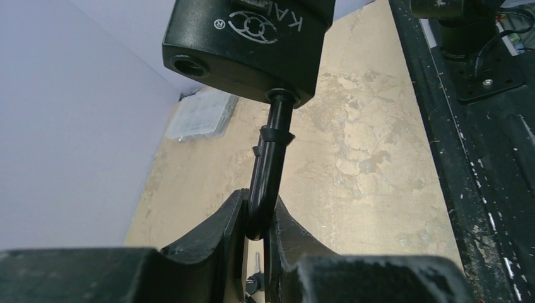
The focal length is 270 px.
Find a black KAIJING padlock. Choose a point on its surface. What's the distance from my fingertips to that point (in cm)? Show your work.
Where the fingertips would meet: at (257, 198), depth ≈ 14.8 cm
Black KAIJING padlock: at (244, 48), depth ≈ 8.4 cm
Ahead = object depth - fingertip depth = 8.4 - 14.8 = -6.4 cm
Right of the fingertips ≈ -0.1 cm
Down from the fingertips ≈ -5.7 cm
Total distance = √(ahead² + right² + down²) = √((-6.4)² + (-0.1)² + (-5.7)²) = 8.6 cm
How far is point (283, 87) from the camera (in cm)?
9.6
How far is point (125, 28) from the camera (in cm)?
76.2
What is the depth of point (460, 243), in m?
0.293
